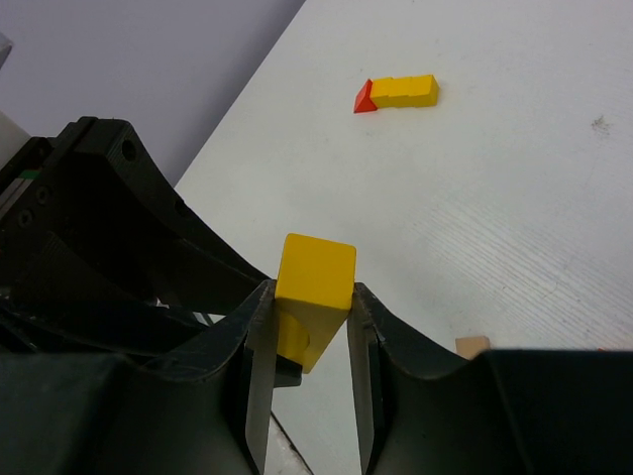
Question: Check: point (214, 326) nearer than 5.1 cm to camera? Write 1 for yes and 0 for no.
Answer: 0

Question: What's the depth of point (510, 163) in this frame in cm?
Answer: 39.2 cm

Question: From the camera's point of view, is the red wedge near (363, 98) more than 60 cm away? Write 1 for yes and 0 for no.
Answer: 0

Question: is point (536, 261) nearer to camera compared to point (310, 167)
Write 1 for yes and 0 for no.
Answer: 1

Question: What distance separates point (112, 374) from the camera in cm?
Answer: 3.6 cm

